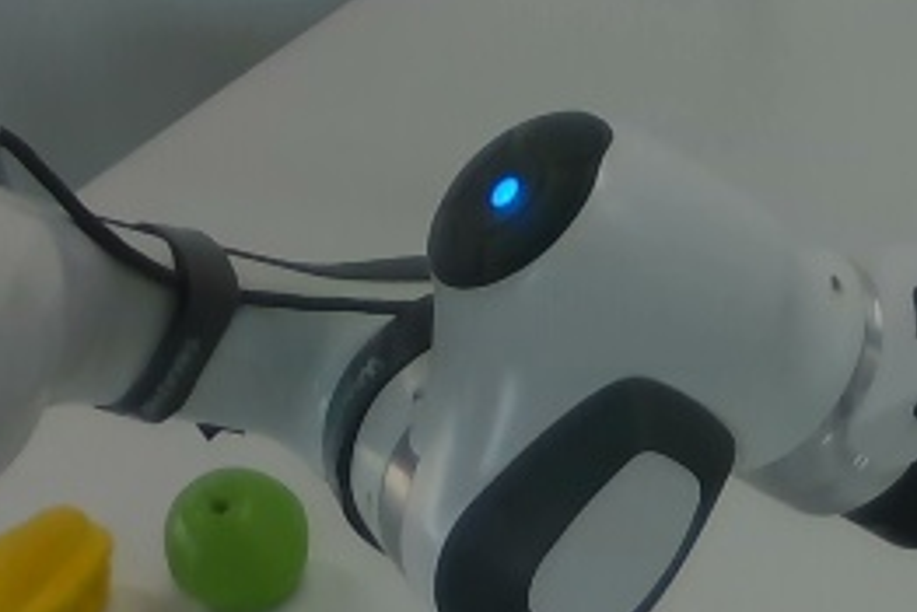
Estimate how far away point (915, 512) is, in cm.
77.5
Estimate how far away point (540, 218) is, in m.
0.649
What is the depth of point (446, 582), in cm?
68.1
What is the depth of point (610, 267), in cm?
65.2
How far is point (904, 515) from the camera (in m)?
0.777
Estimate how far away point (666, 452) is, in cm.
67.8
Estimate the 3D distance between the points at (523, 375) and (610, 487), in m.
0.045
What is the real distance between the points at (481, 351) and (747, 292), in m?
0.088
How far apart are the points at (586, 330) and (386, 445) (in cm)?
9.4
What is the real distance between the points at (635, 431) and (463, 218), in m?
0.087
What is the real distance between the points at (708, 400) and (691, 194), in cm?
6.9
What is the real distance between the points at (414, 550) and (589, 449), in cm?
7.0
